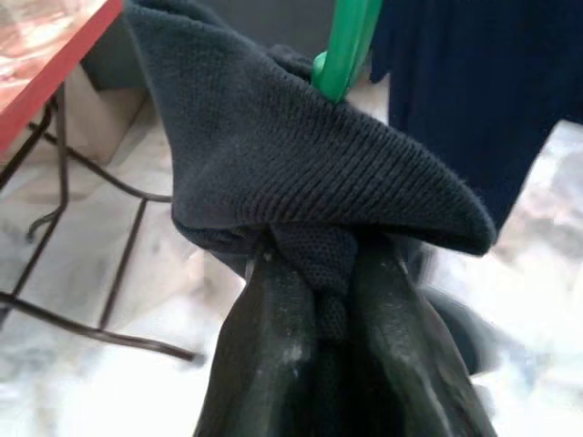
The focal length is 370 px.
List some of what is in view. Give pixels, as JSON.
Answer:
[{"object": "green hanger", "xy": [343, 41]}]

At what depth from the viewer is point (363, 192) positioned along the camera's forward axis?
0.062 metres

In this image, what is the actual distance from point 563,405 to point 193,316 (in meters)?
0.813

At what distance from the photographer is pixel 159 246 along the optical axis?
3.474 feet

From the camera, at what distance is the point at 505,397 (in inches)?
29.50

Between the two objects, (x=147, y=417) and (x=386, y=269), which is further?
(x=147, y=417)

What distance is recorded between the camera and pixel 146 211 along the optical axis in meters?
1.165

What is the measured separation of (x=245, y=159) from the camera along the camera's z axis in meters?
0.072

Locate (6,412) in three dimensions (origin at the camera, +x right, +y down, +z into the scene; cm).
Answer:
(-62.8, 42.3, 79.3)

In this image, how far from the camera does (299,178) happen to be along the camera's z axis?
0.209 ft

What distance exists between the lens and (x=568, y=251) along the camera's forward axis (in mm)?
965

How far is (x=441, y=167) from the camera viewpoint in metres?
0.063

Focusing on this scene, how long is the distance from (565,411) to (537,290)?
27.1cm

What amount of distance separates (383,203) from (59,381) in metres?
1.011

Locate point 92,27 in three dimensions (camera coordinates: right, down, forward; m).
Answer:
(-0.204, -0.189, 0.364)

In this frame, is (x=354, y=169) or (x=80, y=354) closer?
(x=354, y=169)

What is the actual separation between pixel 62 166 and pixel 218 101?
3.208ft

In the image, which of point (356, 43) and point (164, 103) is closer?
point (356, 43)
